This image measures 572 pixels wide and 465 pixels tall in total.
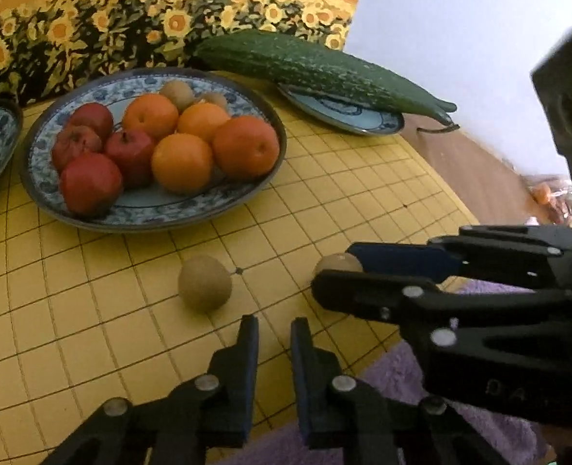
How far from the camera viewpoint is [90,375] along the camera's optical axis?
0.093 meters

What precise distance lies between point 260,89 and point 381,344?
24.3cm

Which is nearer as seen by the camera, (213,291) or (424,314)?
(424,314)

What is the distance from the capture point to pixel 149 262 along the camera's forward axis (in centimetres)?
13.3

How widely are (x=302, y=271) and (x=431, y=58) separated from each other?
385mm

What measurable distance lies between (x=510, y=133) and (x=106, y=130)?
543mm

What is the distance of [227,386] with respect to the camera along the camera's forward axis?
0.239 ft

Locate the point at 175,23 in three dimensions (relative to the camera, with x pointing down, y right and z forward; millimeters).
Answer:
(-201, -101, 216)

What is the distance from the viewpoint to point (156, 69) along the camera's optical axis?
0.691 feet

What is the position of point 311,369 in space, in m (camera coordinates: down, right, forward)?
(0.042, 0.008, 0.084)

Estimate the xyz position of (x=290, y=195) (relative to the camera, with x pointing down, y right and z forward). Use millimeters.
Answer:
(-23, 3, 187)

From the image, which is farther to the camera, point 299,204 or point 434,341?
point 299,204

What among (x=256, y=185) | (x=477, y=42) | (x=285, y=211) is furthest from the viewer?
(x=477, y=42)

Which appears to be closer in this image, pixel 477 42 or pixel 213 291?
pixel 213 291

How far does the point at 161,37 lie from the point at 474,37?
402 millimetres

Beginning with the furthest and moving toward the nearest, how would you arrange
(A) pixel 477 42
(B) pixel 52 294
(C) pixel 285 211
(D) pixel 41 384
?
(A) pixel 477 42, (C) pixel 285 211, (B) pixel 52 294, (D) pixel 41 384

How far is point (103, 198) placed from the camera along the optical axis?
4.52 inches

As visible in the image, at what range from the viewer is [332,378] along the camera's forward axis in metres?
0.079

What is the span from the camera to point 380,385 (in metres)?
0.120

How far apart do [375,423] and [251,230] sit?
121 mm

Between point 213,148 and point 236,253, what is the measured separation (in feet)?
0.185

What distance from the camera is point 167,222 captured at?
0.416ft

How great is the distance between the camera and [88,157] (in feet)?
0.369
